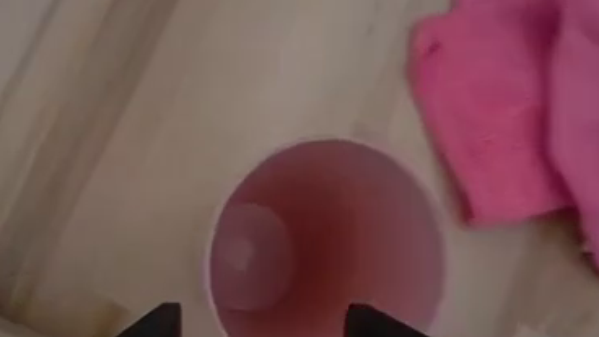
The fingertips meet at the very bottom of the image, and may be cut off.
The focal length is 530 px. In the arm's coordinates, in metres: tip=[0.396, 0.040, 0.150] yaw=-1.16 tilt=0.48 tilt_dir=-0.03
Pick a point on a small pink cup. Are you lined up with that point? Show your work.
Small pink cup: at (324, 238)
Where the gripper would land: (175, 307)
Gap right in the picture ≈ 0.065 m
Gap up in the picture ≈ 0.033 m
Picture right, in the arm's axes = (cos(yaw), sin(yaw)) = (cos(-1.16), sin(-1.16)) = (0.399, -0.917)
Picture up, in the arm's axes = (-sin(yaw), cos(yaw)) = (0.917, 0.399)
Move = gap right * picture right + gap up * picture up = 0.065 * (0.399, -0.917) + 0.033 * (0.917, 0.399) = (0.056, -0.046) m
New position = tip + move = (0.396, 0.040) + (0.056, -0.046) = (0.452, -0.006) m
Length of the move = sqrt(0.056^2 + (-0.046)^2) = 0.072 m
Lined up (within 0.02 m)? 0.072 >= 0.02, so no
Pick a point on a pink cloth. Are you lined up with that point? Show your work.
Pink cloth: at (573, 80)
Where the gripper would land: (175, 307)
Gap right in the picture ≈ 0.219 m
Gap up in the picture ≈ 0.124 m
Picture right, in the arm's axes = (cos(yaw), sin(yaw)) = (cos(-1.16), sin(-1.16)) = (0.399, -0.917)
Picture up, in the arm's axes = (-sin(yaw), cos(yaw)) = (0.917, 0.399)
Move = gap right * picture right + gap up * picture up = 0.219 * (0.399, -0.917) + 0.124 * (0.917, 0.399) = (0.201, -0.151) m
New position = tip + move = (0.396, 0.040) + (0.201, -0.151) = (0.597, -0.111) m
Length of the move = sqrt(0.201^2 + (-0.151)^2) = 0.251 m
Lined up (within 0.02 m)? 0.251 >= 0.02, so no
